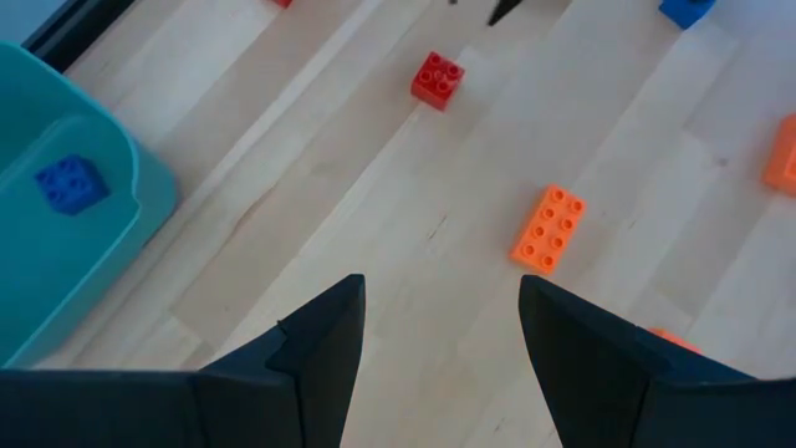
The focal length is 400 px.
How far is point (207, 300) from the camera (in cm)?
30.3
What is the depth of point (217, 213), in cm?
31.2
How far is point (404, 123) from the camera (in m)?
0.331
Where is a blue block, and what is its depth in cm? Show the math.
Position in the image: (69, 183)
Edge pixels: (59, 160), (85, 208)
Span in the image = √((85 - 59)² + (208 - 160)²) = 55 px
Physical span ≈ 3.7 cm
Depth = focal length × physical span / span in the image = 400 × 3.7 / 55 = 26.9 cm
